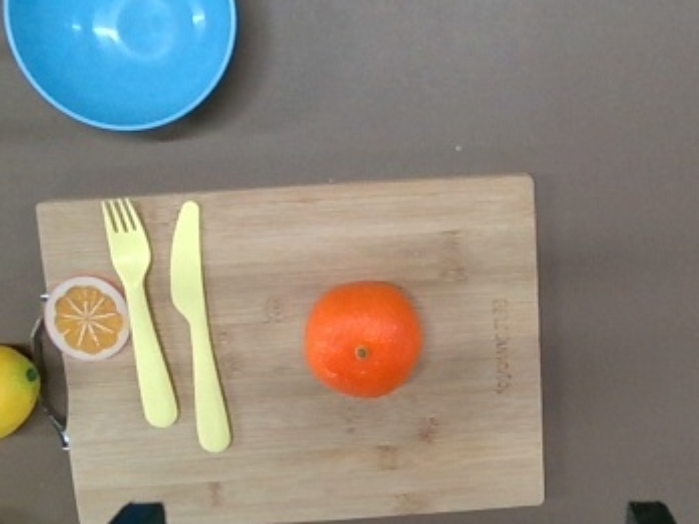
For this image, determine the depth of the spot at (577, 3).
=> That's 49.5 cm.
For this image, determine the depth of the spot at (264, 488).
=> That's 56.7 cm.
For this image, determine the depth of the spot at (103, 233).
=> That's 53.8 cm.
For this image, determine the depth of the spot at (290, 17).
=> That's 51.3 cm.
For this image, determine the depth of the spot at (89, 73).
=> That's 50.5 cm.
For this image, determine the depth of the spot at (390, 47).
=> That's 51.1 cm.
